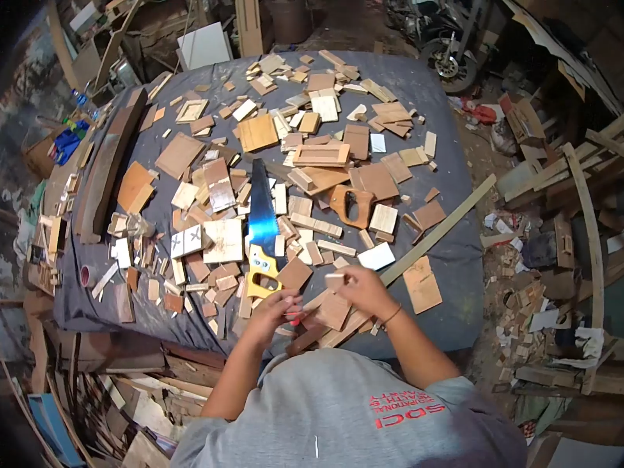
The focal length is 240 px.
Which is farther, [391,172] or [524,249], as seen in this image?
[524,249]

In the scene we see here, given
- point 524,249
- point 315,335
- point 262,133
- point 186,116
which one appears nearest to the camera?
point 315,335

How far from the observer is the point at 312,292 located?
610mm

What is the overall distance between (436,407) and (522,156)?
2.10 meters

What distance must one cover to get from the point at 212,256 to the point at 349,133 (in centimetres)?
54.5

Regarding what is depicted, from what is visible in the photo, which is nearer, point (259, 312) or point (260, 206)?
point (259, 312)

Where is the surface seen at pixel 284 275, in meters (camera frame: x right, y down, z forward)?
(-0.069, 0.105, 0.595)

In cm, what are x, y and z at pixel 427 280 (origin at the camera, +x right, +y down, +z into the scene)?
(31.6, 12.8, 60.0)

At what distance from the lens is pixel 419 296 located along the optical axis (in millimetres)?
589

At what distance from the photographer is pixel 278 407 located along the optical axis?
0.23 m

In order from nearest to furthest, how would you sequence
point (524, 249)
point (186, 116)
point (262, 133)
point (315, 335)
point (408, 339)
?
point (408, 339) < point (315, 335) < point (262, 133) < point (186, 116) < point (524, 249)

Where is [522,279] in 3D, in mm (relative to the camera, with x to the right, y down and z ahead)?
(1503, 321, 1201)

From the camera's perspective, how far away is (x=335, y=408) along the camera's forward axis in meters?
0.23

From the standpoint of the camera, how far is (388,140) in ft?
2.33

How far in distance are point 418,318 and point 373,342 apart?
0.14m

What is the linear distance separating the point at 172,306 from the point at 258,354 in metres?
0.38

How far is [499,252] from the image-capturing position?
132.1 cm

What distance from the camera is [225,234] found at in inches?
24.76

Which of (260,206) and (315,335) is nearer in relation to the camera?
(315,335)

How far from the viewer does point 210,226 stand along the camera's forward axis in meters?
0.63

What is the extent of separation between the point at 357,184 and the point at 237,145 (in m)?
0.41

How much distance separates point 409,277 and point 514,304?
1.45 m

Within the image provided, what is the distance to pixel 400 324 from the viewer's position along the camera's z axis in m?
0.40
